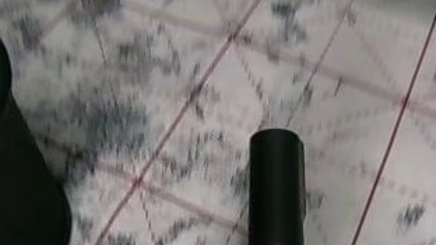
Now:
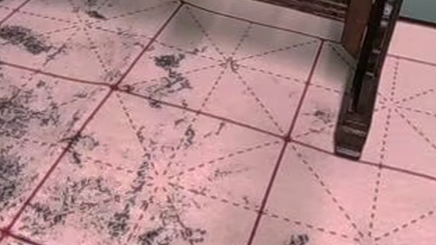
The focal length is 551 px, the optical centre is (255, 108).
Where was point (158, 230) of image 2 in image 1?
hidden
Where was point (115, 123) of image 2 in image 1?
[234, 77]
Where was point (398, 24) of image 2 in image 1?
out of view
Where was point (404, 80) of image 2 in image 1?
out of view
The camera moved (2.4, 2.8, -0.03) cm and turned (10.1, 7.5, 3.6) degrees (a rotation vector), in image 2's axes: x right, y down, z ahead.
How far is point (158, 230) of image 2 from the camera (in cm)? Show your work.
Same point in image 1: hidden, so can't triangulate
Depth by eye: about 23.9 cm
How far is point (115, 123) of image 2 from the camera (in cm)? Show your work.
Same point in image 1: (234, 77)
Lens distortion: small
With the camera's turn undone = (234, 77) rotated by (-10.1, -7.5, -3.6) degrees = (162, 179)
Disparity in y = 179 - 123 = 56 px
Pixels from centre = 179 - 108 = 71 px
Depth = (focal length * move down - pixels from centre * move ahead) / disparity = (551 * 2.8 - 71 * (-0.03)) / 56 = (1542.8 - (-2.13)) / 56 = 1544.93 / 56 = 27.6 cm
